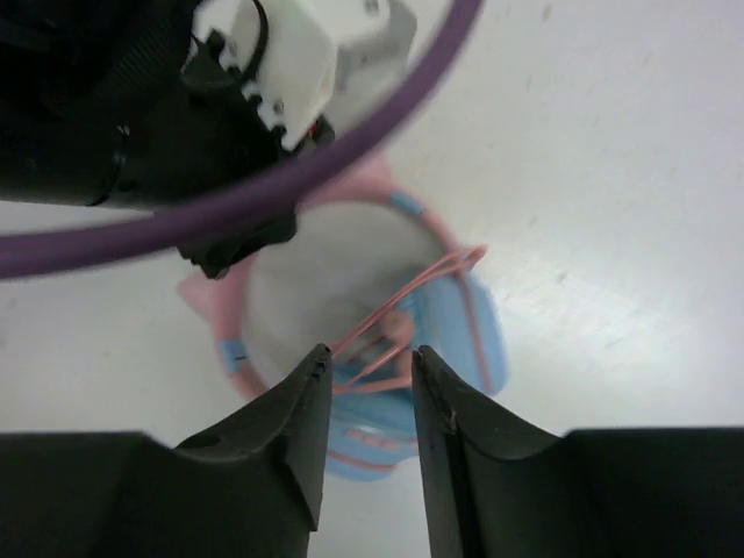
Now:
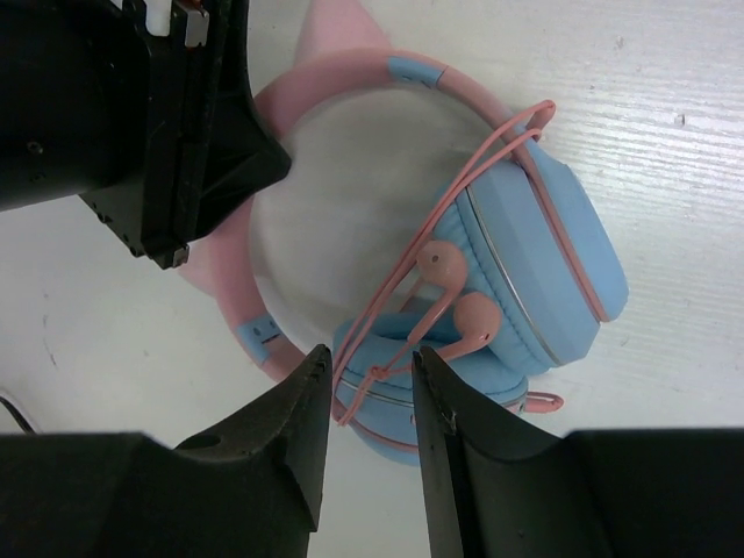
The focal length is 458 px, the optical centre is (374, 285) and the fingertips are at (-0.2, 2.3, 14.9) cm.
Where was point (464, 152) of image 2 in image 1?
[420, 264]
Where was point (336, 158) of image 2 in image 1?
[328, 241]
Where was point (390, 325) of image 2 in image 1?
[340, 368]
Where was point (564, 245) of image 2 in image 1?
[477, 333]
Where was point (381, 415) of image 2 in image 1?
[339, 433]
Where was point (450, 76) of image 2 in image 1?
[427, 213]
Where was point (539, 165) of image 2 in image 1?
[471, 283]
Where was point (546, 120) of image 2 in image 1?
[480, 257]
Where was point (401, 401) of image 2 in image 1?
[356, 422]
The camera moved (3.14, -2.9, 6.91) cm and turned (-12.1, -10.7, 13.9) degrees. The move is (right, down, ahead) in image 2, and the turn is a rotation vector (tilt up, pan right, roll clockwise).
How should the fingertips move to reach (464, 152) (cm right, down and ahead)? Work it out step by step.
Match in image 1: (420, 264)
Lens distortion: small
Corrected for the turn = (420, 264) rotated by (12.1, 10.7, -13.9) degrees = (493, 140)
Disparity in x = 493 - 464 = 29 px
Pixels from centre = 493 - 374 = 119 px
Depth = (focal length * move right - pixels from centre * move ahead) / disparity = (458 * 3.14 - 119 * 6.91) / 29 = (1438.12 - 822.29) / 29 = 615.83 / 29 = 21.2 cm
Right of the camera = (x - centre x) * depth / focal length = (464 - 374) * 21.2 / 458 = 4.2 cm
Down from the camera = (y - centre y) * depth / focal length = (152 - 285) * 21.2 / 458 = -6.2 cm
From the fingertips = (right, down, depth) - fingertips = (4.2, -6.2, 21.2) - (-0.2, 2.3, 14.9) = (4.4, -8.5, 6.3) cm
Between the fingers? no
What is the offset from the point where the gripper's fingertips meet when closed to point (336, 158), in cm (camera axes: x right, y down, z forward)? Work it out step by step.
Match in image 1: (328, 241)
Lens distortion: small
Corrected for the turn = (328, 241) rotated by (12.1, 10.7, -13.9) degrees = (391, 143)
Disparity in x = 391 - 336 = 55 px
Pixels from centre = 391 - 374 = 17 px
Depth = (focal length * move right - pixels from centre * move ahead) / disparity = (458 * 3.14 - 17 * 6.91) / 55 = (1438.12 - 117.47) / 55 = 1320.65 / 55 = 24.0 cm
Right of the camera = (x - centre x) * depth / focal length = (336 - 374) * 24.0 / 458 = -2.0 cm
Down from the camera = (y - centre y) * depth / focal length = (158 - 285) * 24.0 / 458 = -6.7 cm
From the fingertips = (right, down, depth) - fingertips = (-2.0, -6.7, 24.0) - (-0.2, 2.3, 14.9) = (-1.8, -9.0, 9.1) cm
Between the fingers? no
